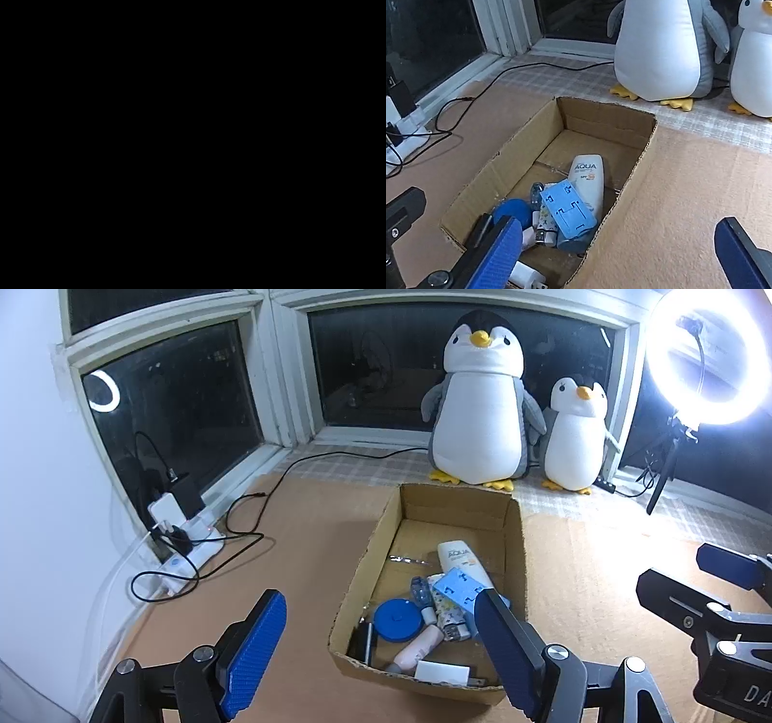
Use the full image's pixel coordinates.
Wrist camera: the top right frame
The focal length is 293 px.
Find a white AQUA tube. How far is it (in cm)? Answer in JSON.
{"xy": [588, 178], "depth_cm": 34.4}
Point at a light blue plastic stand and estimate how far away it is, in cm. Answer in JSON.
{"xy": [565, 208], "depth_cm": 30.3}
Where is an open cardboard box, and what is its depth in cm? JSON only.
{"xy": [503, 161], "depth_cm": 35.8}
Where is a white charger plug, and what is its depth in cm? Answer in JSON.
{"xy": [526, 273], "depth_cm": 25.1}
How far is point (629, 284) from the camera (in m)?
0.277
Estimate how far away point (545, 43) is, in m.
0.712
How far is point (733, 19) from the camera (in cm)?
47.4
